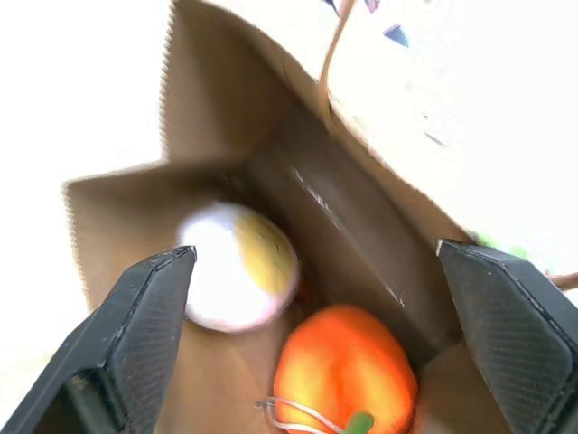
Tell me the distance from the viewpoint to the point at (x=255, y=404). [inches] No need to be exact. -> Approx. 7 inches.
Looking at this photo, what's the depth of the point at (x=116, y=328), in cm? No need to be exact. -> Approx. 6 centimeters.
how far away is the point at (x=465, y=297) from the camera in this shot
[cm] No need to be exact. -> Approx. 9 centimeters.
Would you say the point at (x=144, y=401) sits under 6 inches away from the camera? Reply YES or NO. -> YES.
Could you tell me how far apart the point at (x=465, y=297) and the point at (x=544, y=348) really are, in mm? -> Approx. 26 millimeters.
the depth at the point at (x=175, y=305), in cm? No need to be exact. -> Approx. 9 centimeters.
